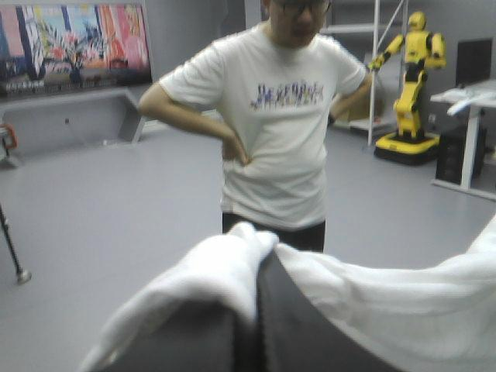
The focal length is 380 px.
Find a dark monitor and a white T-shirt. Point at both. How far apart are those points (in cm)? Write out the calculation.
Dark monitor: at (474, 52), depth ≈ 318.9 cm
White T-shirt: at (271, 91), depth ≈ 106.5 cm
Offset in the image plane ≈ 195.8 cm
Depth offset = 318.9 − 106.5 = 212.4 cm
Total distance = √(offset in the image plane² + depth offset²) = √(195.8² + 212.4²) = 288.9 cm
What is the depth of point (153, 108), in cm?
104.7
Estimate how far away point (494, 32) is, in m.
3.38
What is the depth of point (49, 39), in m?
4.43
